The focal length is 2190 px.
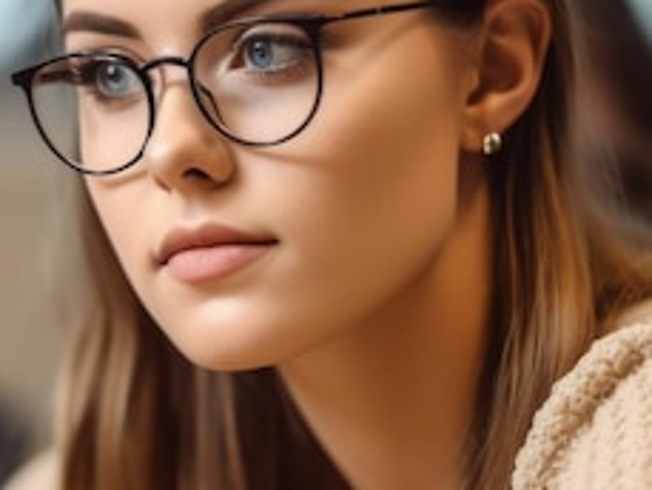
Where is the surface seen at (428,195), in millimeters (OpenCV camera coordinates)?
(53, -26, 1151)

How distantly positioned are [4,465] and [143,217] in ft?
2.77

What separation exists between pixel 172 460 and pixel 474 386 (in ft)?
0.74

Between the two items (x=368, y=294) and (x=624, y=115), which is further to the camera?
(x=624, y=115)

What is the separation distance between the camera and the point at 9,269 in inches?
167

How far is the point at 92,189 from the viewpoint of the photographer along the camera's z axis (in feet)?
3.83

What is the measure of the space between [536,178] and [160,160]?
0.26 m

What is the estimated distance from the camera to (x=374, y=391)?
1236 mm

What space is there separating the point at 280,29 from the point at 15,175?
3131mm

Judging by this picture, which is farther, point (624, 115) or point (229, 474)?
point (624, 115)

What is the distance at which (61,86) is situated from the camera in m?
1.34

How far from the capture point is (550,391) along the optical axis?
116 cm

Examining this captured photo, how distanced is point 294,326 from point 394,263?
0.22 ft

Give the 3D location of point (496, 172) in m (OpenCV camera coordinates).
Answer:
(0.10, -0.04, 1.27)

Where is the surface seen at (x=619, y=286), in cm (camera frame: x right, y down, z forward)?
(17, 2, 127)

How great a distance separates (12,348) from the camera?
4227 mm

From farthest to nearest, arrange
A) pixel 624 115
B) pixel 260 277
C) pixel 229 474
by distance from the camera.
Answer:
pixel 624 115
pixel 229 474
pixel 260 277

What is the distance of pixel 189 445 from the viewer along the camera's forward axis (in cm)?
137

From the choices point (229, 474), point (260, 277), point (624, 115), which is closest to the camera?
point (260, 277)

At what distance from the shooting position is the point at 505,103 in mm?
1220

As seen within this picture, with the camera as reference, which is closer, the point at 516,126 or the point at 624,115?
the point at 516,126

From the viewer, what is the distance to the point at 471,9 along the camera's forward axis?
1185mm

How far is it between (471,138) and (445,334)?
111mm
